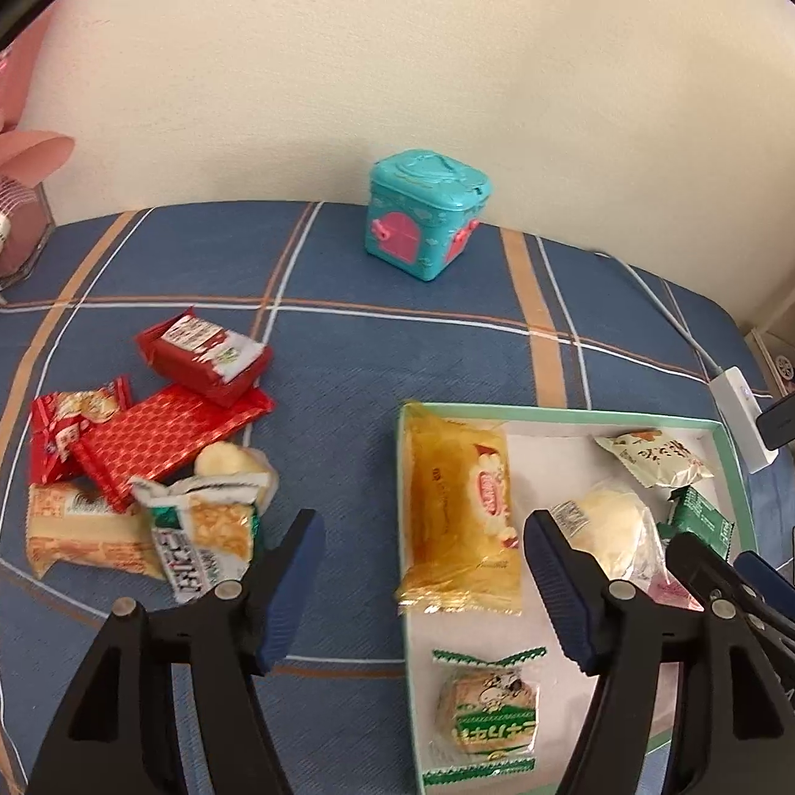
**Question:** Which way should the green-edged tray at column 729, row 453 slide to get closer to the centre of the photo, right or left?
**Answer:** Left.

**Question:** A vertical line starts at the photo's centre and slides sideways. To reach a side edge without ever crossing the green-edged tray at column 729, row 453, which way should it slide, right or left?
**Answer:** Left.

